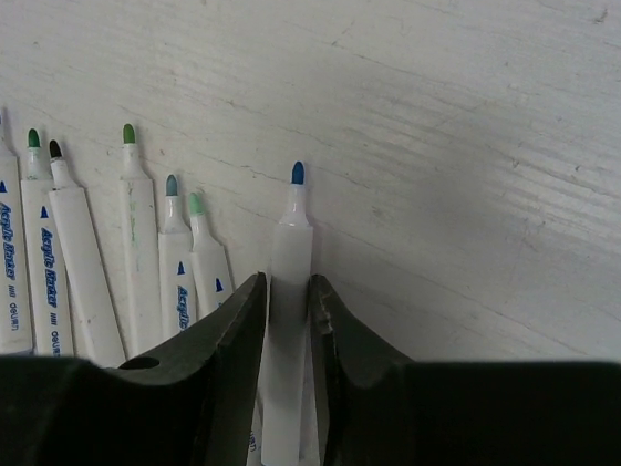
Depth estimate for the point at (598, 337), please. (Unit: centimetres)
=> 12.6
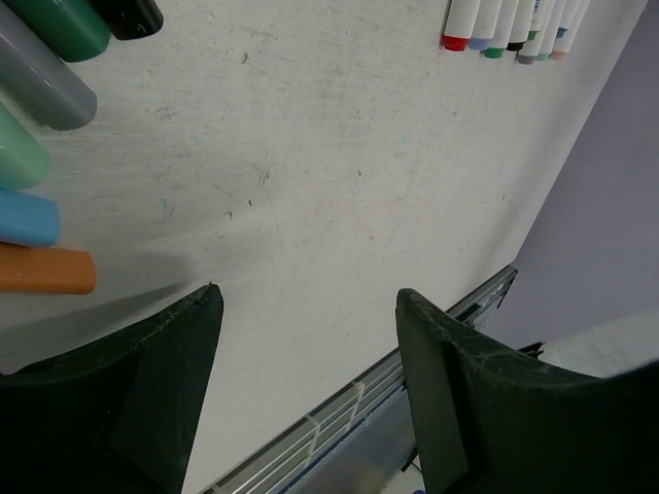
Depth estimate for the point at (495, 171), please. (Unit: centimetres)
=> 38.6
